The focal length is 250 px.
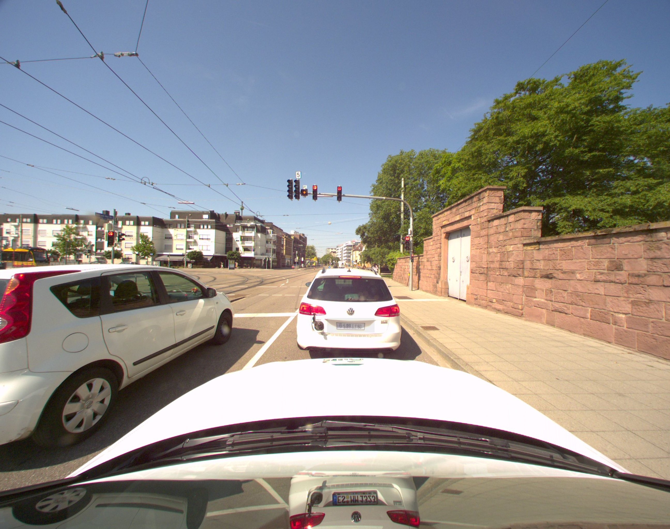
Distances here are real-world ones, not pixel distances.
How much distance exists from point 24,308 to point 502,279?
8.81 m

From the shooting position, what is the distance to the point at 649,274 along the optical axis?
12.5ft

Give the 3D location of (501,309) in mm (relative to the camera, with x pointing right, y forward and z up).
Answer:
(4634, 7182, -1306)

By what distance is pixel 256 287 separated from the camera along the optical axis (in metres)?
16.3

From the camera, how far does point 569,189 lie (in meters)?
12.4

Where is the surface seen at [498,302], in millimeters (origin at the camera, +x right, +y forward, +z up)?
(4650, 7359, -1137)

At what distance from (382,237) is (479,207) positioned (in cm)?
2113

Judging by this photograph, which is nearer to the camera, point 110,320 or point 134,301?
point 110,320

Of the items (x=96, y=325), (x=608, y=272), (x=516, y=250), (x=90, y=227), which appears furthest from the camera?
(x=90, y=227)

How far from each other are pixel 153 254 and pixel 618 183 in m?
67.2

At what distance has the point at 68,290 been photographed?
2205 mm

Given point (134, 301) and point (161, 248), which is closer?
point (134, 301)

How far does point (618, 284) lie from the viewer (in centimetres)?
422

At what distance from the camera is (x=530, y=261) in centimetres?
619

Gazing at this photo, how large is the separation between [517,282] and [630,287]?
252 centimetres

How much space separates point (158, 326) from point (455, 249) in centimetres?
1064

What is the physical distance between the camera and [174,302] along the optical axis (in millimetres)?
3452

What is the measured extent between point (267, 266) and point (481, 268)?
220ft

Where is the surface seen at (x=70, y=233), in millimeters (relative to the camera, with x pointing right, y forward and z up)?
(-57081, 53102, 6122)

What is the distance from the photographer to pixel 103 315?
96.6 inches

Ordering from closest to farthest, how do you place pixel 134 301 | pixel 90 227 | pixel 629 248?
pixel 134 301 < pixel 629 248 < pixel 90 227

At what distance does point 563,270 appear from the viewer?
17.2ft

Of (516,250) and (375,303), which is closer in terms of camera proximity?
(375,303)
